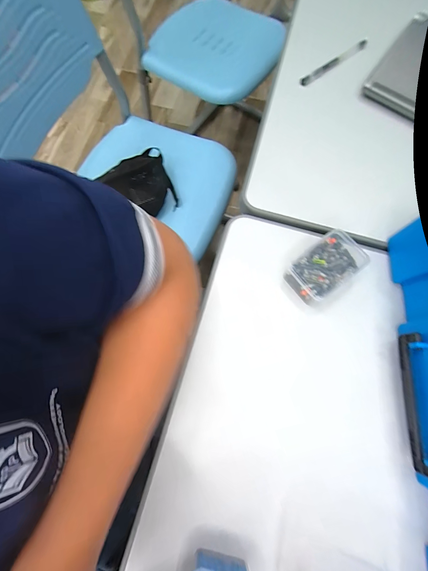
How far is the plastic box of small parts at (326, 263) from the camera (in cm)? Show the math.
Edges: (296, 295), (354, 241)
Physical size across the view ≈ 8.7 cm
Size in the image = √((354 - 296)² + (295 - 241)²) = 79 px
Focal length ≈ 260 px
Depth = focal length · physical size / size in the image = 260 · 8.7 / 79 = 28.6 cm
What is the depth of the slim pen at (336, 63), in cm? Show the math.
Edges: (300, 85), (367, 41)
Physical size across the view ≈ 11.7 cm
Size in the image = √((367 - 300)² + (85 - 41)²) = 80 px
Depth = focal length · physical size / size in the image = 260 · 11.7 / 80 = 38.0 cm
